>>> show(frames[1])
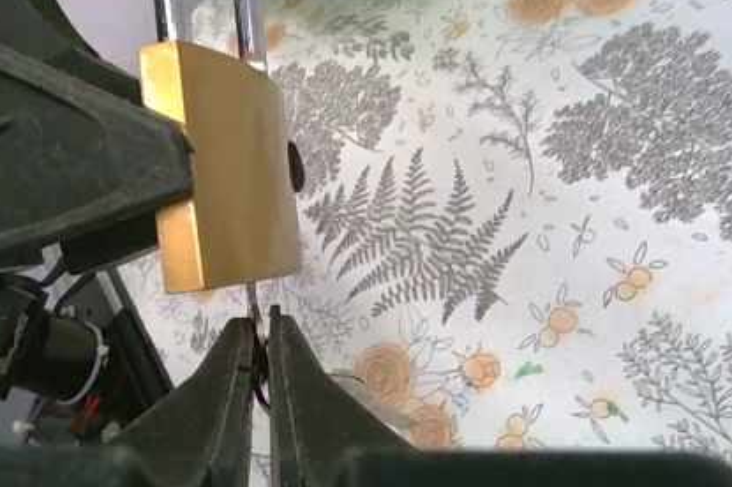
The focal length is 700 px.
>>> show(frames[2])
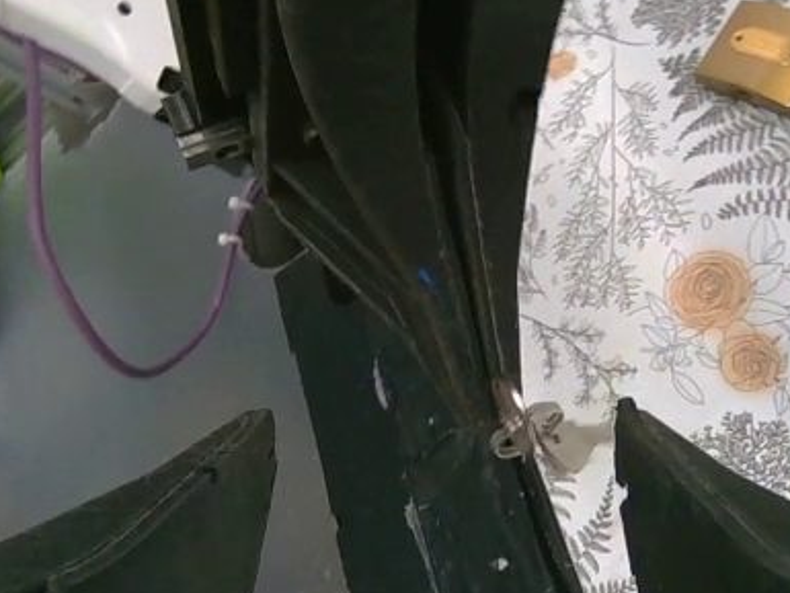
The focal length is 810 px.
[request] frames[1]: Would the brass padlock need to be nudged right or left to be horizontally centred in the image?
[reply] right
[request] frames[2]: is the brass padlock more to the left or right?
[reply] right
